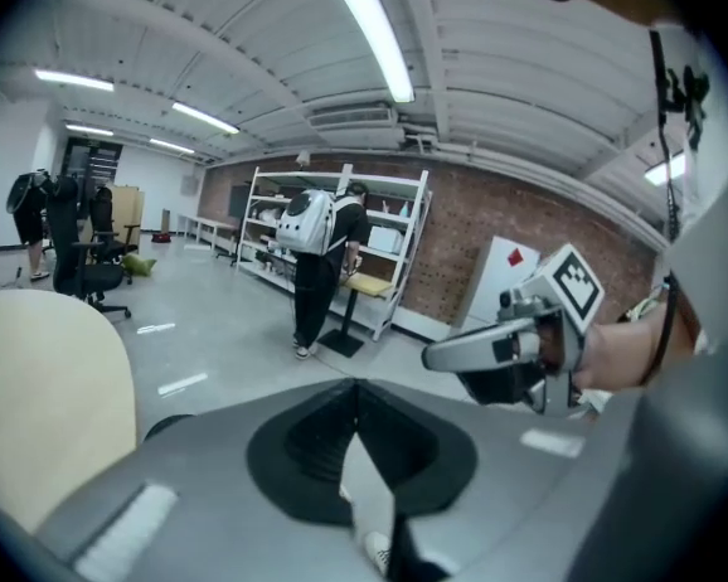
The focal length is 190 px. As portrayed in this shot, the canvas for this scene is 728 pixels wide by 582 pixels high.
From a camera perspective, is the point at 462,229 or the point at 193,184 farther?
the point at 193,184

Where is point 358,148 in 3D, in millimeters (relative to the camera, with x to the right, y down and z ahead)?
(-56, -2140, 2437)

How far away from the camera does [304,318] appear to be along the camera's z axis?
1.373 metres

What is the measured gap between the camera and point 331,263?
1219 mm

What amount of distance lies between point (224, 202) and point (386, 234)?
15.028 ft

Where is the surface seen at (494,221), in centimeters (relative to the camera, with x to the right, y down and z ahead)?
(161.0, -84.5, 202.7)

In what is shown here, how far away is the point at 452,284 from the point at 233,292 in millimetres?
2813

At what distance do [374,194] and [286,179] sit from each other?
1398 millimetres

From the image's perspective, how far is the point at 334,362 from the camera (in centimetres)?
155.4

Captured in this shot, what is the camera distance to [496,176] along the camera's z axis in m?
1.927

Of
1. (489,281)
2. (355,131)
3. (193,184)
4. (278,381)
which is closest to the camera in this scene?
(278,381)

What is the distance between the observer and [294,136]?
282.6cm

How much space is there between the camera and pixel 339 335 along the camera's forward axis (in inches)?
78.46

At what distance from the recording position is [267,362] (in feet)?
4.180

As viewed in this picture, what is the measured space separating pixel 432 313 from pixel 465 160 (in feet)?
6.350

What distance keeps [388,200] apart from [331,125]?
4.169 feet

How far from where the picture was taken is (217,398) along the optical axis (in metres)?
0.818

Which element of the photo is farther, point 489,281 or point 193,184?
point 193,184

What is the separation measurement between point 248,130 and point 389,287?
13.265 feet

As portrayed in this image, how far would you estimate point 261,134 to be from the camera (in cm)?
277.6

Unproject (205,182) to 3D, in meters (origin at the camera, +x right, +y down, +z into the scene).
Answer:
(-4.857, -3.404, 4.266)

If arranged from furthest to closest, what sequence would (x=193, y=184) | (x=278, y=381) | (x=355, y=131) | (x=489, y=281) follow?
(x=193, y=184) > (x=355, y=131) > (x=489, y=281) > (x=278, y=381)

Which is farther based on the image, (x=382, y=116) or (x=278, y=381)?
(x=382, y=116)
